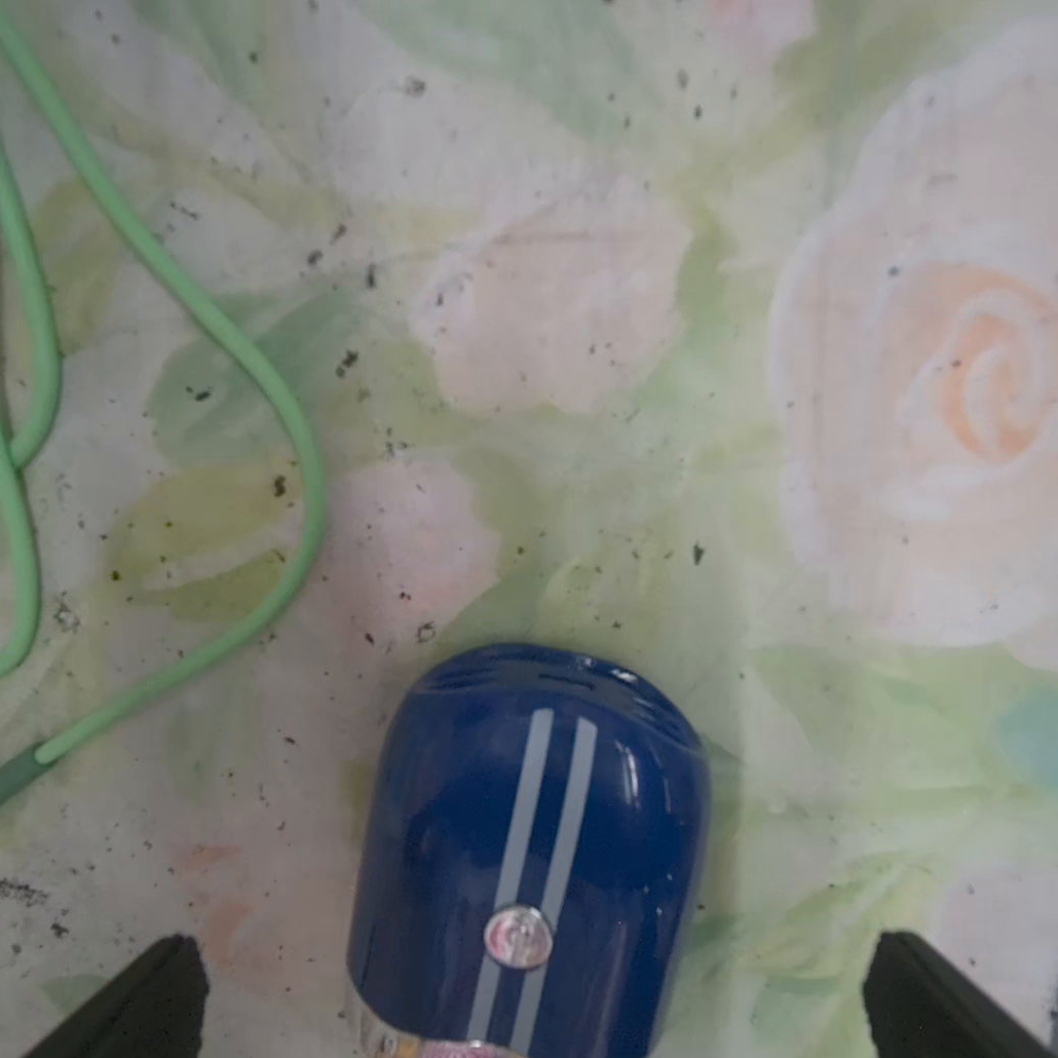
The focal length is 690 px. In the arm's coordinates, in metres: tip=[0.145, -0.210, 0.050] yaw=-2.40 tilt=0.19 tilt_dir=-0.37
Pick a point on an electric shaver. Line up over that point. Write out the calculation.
Electric shaver: at (530, 845)
Where the gripper would land: (549, 940)
Offset right in the picture ~ -0.003 m
Offset up in the picture ~ 0.014 m
Picture right, in the arm's axes = (cos(yaw), sin(yaw)) = (cos(-2.40), sin(-2.40)) = (-0.737, -0.675)
Picture up, in the arm's axes = (-sin(yaw), cos(yaw)) = (0.675, -0.737)
Move = offset right * picture right + offset up * picture up = -0.003 * (-0.737, -0.675) + 0.014 * (0.675, -0.737) = (0.012, -0.008) m
Goal = tip + move = (0.145, -0.210) + (0.012, -0.008) = (0.157, -0.218) m
Distance to move = sqrt(0.012**2 + (-0.008)**2) = 0.014 m
Lined up to begin with (within 0.02 m)? 0.014 < 0.02, so yes
